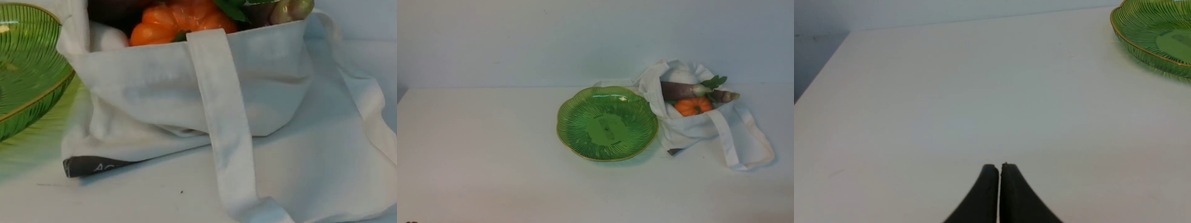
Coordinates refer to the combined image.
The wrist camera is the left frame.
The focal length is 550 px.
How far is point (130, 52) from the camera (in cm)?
34.9
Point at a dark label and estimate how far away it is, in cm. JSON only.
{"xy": [91, 164], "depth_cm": 35.8}
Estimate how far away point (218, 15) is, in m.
0.40
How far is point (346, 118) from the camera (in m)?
0.44
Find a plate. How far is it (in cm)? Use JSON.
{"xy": [29, 109], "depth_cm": 38.2}
